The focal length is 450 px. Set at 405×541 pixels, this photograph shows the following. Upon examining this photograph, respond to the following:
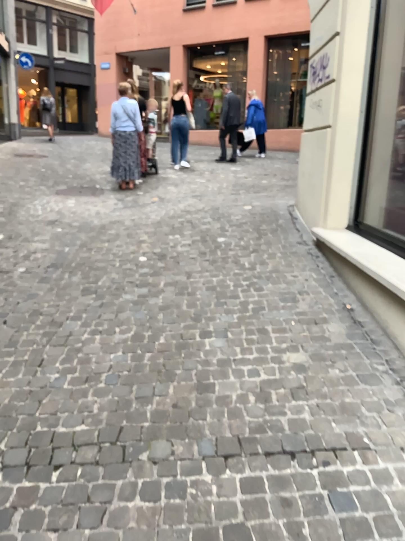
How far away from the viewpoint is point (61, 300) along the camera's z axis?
3.30 m

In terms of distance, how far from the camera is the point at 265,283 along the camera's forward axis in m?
3.43

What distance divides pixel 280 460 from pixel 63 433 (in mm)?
930

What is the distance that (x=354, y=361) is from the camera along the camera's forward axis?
7.95 feet

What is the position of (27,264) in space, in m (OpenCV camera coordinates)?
(-1.55, 0.00, 4.03)

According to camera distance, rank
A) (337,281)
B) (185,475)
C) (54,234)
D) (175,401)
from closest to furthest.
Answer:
(185,475) < (175,401) < (337,281) < (54,234)

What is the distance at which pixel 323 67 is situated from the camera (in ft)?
13.7

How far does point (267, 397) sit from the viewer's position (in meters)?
2.16

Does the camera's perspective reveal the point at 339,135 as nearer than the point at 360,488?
No

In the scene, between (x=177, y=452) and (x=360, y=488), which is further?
(x=177, y=452)

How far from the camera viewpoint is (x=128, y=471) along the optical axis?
1.76 meters

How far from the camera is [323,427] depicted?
196cm

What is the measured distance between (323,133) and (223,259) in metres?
1.55

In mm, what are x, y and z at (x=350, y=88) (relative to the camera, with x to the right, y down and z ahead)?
(1249, -1476, 3805)

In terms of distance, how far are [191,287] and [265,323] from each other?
762 mm

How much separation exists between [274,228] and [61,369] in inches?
115

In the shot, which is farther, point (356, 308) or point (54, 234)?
point (54, 234)

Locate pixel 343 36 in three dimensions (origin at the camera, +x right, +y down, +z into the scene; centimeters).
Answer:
(119, -191, 380)

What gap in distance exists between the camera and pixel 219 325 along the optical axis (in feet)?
9.33

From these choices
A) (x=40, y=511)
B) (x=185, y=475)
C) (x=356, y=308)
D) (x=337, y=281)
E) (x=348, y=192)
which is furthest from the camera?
(x=348, y=192)

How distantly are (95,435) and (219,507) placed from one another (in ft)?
2.11

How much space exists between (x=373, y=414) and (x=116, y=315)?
1719 millimetres

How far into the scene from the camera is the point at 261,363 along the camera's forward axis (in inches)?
95.8
